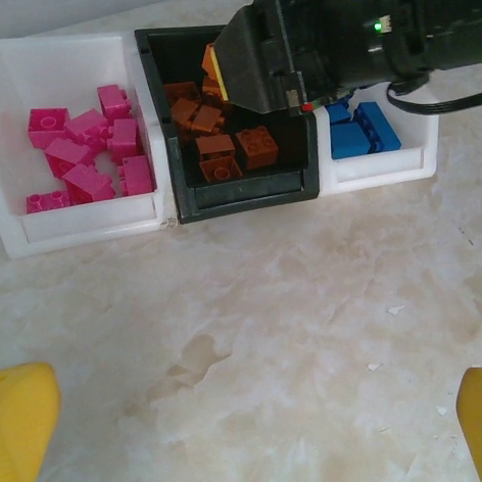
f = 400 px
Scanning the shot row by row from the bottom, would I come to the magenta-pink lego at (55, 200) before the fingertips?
No.
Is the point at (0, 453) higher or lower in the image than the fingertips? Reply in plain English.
In the image, the point at (0, 453) appears lower than the fingertips.
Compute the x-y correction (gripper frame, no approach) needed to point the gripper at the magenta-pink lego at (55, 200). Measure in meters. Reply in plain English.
The gripper should go 0.156 m to the left and 0.036 m down.
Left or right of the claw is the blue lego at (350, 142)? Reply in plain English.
Easy: right.
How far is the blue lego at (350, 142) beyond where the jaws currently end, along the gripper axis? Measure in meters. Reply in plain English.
About 0.306 m, forward only.
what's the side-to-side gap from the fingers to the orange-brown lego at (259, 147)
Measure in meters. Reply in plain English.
Approximately 0.002 m to the right.
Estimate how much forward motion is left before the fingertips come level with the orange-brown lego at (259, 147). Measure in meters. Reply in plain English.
Something like 0.305 m.
